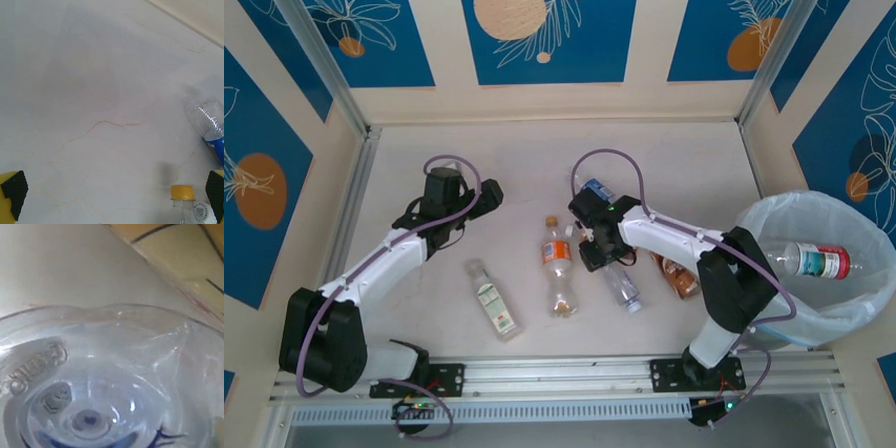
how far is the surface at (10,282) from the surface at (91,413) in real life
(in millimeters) ~50 mm
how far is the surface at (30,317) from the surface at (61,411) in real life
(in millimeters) ~39 mm
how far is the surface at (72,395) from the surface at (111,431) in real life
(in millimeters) ~14 mm
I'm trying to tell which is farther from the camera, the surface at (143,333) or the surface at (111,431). The surface at (143,333) lies farther out.
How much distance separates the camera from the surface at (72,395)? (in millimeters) Roughly 110 mm.
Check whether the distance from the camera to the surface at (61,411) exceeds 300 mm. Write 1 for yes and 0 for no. 0
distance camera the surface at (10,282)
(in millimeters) The depth is 129 mm.
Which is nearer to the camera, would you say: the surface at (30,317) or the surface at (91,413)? The surface at (91,413) is closest.
